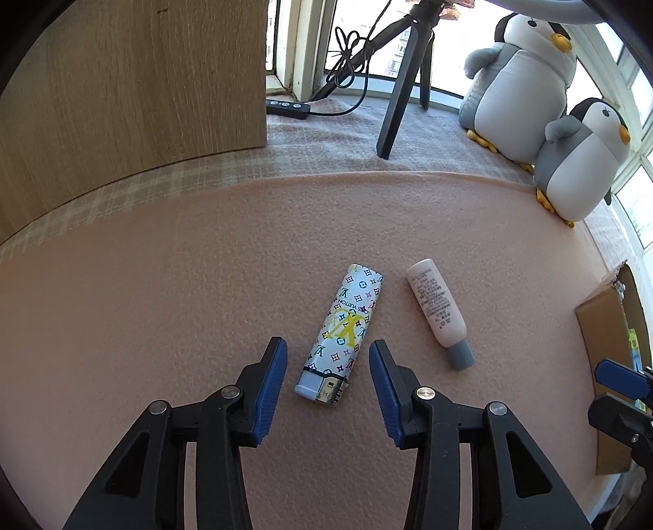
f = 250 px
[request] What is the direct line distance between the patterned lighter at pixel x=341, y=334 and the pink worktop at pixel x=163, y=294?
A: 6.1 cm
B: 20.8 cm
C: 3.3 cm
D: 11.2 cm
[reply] D
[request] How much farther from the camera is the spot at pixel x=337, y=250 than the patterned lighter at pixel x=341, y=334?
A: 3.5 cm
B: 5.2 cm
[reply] A
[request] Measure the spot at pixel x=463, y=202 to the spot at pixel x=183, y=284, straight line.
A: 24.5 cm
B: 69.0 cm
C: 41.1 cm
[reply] A
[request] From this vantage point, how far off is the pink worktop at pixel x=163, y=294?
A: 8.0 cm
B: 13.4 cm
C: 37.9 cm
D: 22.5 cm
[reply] B
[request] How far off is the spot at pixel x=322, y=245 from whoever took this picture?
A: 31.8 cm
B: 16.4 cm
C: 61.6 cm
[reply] B
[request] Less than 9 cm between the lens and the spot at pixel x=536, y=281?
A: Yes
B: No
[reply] B
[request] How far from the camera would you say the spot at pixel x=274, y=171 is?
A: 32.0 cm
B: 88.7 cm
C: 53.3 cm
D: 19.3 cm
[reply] D
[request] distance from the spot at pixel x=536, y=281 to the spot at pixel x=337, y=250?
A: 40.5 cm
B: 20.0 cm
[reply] B
